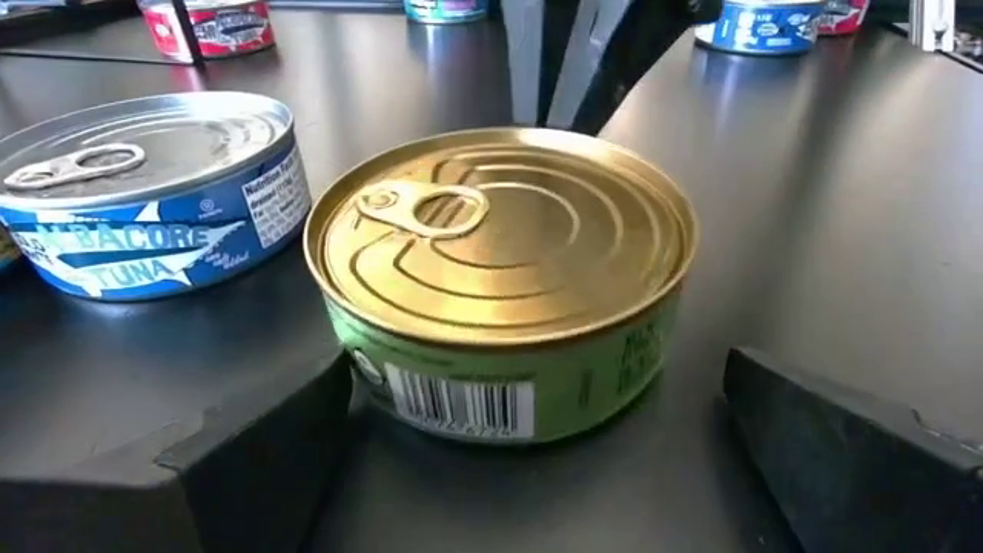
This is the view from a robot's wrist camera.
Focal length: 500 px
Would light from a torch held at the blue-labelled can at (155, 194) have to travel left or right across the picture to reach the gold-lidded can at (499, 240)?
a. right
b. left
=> a. right
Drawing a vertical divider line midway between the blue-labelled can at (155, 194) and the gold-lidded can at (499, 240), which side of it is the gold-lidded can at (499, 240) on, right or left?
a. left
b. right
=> b. right
